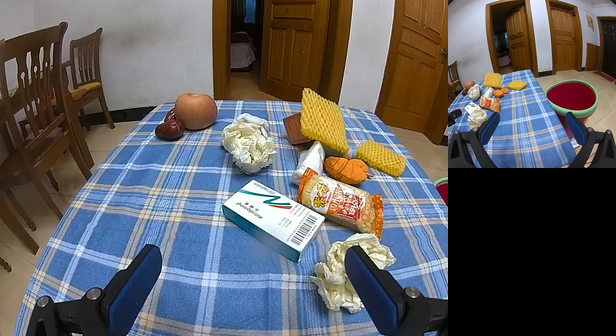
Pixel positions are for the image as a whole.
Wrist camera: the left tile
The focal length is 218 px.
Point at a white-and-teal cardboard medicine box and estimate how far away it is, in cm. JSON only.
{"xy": [273, 219], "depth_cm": 19.8}
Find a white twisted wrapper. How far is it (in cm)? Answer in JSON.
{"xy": [309, 162], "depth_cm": 25.9}
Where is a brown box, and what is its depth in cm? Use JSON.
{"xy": [295, 130], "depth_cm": 31.6}
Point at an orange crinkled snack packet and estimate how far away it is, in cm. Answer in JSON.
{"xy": [341, 205], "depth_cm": 20.9}
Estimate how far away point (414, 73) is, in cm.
145.9
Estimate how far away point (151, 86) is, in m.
1.499
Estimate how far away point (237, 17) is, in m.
2.974
